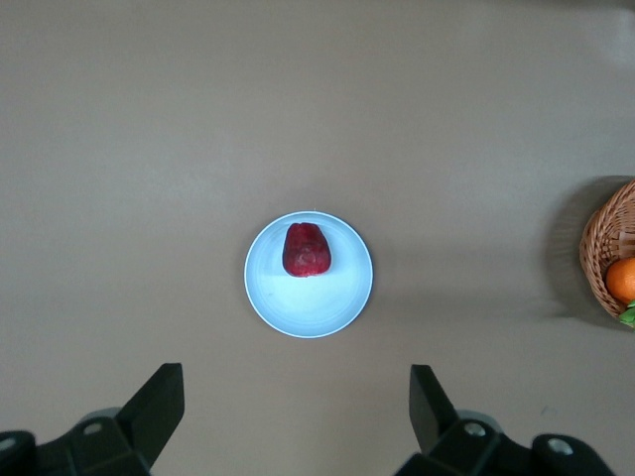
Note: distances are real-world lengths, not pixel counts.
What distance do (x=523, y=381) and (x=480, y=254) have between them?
0.231 metres

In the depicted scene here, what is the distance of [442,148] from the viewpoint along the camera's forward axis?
608 millimetres

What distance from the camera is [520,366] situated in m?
0.642

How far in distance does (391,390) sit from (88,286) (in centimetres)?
52.2

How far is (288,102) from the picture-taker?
1.957ft

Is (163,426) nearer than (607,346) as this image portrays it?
Yes

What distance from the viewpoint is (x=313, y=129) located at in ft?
1.972

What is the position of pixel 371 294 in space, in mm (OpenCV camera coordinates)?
(83, 84, 626)

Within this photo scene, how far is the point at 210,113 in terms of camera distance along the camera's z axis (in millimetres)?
595

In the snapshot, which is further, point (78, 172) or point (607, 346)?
point (607, 346)

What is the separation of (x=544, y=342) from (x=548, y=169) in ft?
0.943

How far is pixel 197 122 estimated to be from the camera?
0.596 meters

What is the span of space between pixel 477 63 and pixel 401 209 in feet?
0.843

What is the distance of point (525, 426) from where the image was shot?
651 millimetres

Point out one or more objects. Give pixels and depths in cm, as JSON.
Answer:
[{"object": "apple", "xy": [306, 250], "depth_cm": 52.6}, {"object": "plate", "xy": [310, 302], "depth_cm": 61.8}]

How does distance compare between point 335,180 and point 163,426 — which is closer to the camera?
point 163,426

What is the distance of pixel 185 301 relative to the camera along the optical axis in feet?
2.031

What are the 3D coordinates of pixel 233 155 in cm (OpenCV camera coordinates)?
(-13.6, -13.6, 60.1)
